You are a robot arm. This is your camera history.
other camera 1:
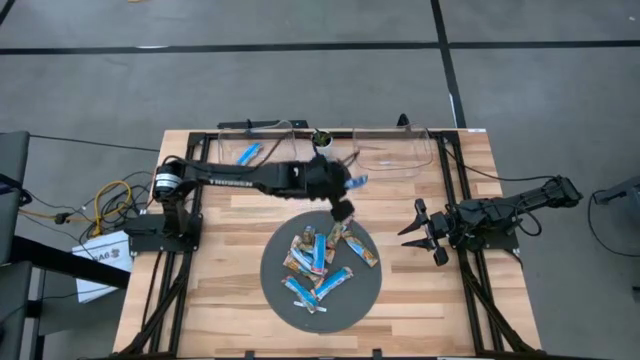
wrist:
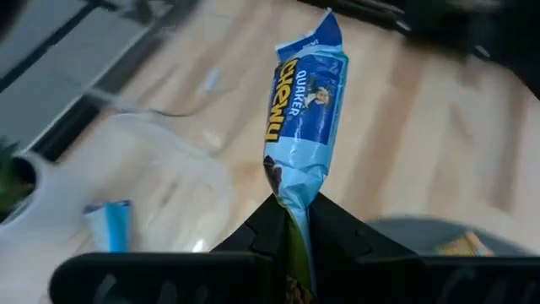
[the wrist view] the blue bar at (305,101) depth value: 9.4 cm.
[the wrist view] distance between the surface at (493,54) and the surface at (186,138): 40.4 cm.
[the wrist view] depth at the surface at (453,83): 35.1 cm.
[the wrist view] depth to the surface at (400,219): 28.2 cm.
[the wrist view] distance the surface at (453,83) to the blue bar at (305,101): 34.8 cm.
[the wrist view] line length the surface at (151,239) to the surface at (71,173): 12.7 cm.
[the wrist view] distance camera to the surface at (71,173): 30.7 cm.
